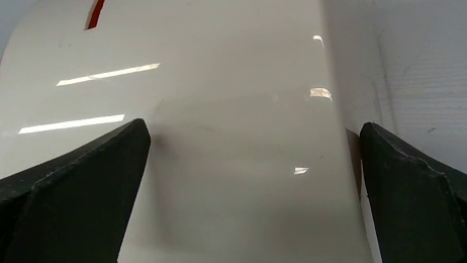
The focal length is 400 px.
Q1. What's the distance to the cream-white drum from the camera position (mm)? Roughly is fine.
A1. The range from the camera to the cream-white drum is 145mm.

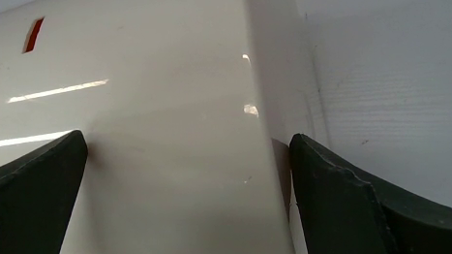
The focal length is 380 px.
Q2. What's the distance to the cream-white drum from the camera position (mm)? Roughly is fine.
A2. The range from the camera to the cream-white drum is 140mm.

